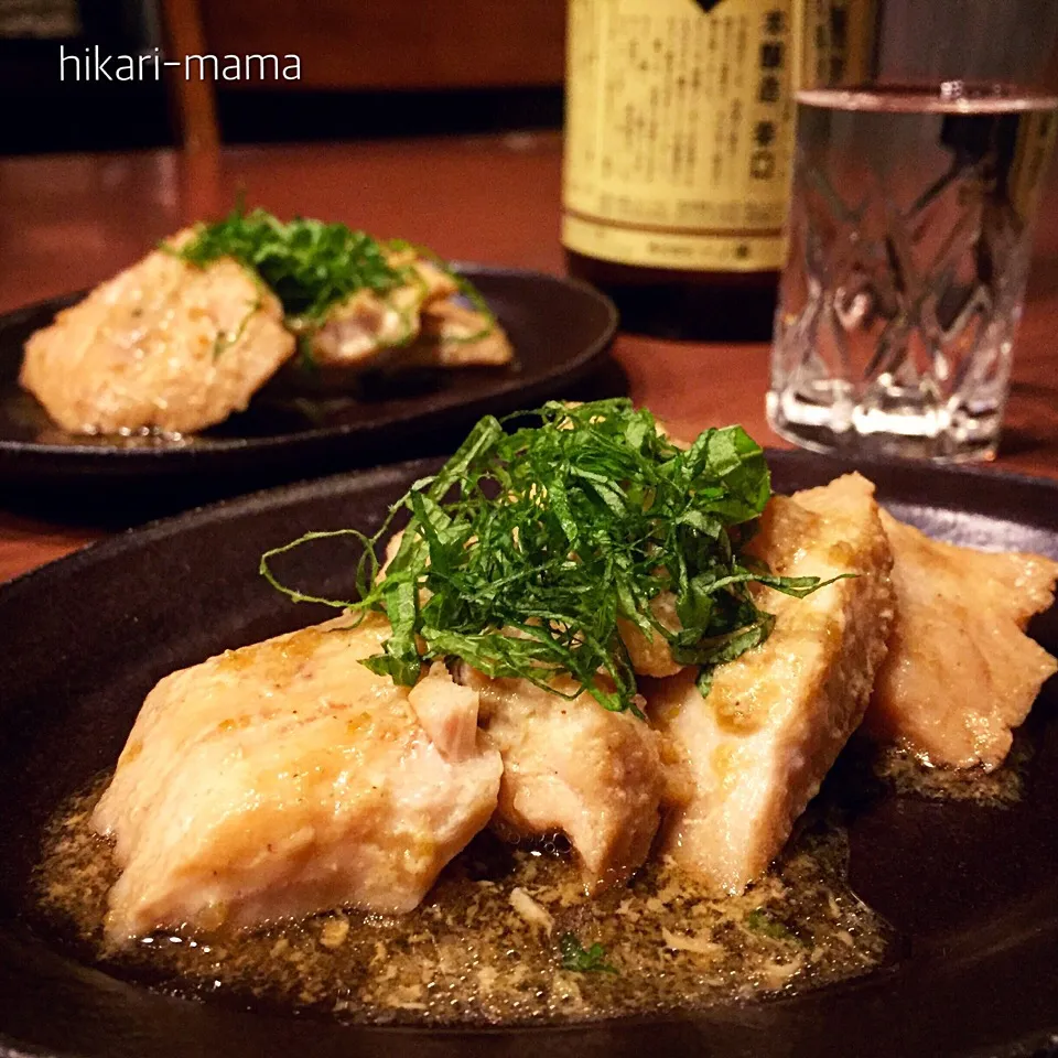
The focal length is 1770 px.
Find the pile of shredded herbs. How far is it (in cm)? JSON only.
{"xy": [570, 553], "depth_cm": 28.8}
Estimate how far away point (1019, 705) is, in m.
0.309
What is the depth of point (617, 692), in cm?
28.1
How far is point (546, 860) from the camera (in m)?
0.280
